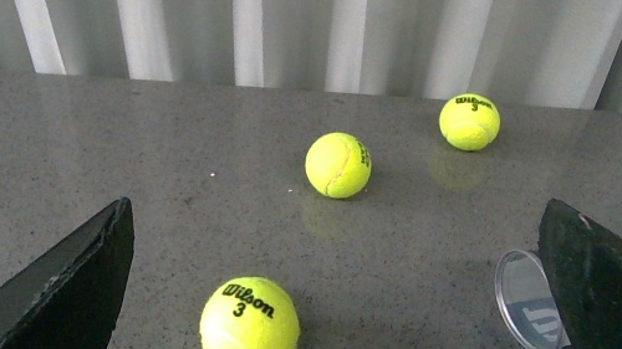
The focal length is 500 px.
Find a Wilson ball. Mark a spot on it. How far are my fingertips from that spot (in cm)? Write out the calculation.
Where the fingertips would meet: at (330, 219), depth ~ 10.2 cm
Wilson ball: at (338, 158), depth ~ 48.8 cm
Forward = object depth - fingertip depth = 48.8 - 10.2 = 38.6 cm
Right of the fingertips ~ 4.2 cm
Down from the fingertips ~ 2.1 cm
Distance = sqrt(forward**2 + right**2 + down**2) = sqrt(38.6**2 + 4.2**2 + 2.1**2) = 38.9 cm
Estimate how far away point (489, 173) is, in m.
0.570
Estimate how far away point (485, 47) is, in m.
0.673
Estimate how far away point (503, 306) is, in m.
0.403
